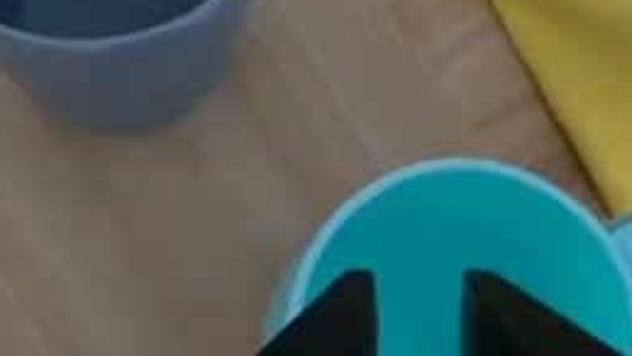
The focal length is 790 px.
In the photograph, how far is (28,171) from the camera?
0.855 ft

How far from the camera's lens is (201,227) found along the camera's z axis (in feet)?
0.872

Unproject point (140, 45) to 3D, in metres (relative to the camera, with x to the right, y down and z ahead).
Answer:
(-0.039, -0.030, 0.177)

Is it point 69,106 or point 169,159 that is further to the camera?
point 169,159

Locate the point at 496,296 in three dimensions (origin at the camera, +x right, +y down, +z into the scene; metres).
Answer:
(0.022, 0.014, 0.096)

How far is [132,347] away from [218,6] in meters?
0.125

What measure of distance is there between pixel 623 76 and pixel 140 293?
0.216 m

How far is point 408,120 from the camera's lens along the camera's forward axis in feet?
0.940

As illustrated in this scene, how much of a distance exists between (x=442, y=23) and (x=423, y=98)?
0.072m

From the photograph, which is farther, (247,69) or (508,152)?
(508,152)

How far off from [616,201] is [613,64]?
58 mm

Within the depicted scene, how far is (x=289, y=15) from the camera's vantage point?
0.940 feet

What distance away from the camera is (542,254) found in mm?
203

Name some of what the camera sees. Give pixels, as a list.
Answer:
- turquoise mug [445,330]

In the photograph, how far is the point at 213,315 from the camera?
26.1 cm

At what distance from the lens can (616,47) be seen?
32.4 cm

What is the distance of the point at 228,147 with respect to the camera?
0.273 metres

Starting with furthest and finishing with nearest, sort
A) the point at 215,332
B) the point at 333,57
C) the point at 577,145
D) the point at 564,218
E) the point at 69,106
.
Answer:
the point at 577,145, the point at 333,57, the point at 215,332, the point at 69,106, the point at 564,218
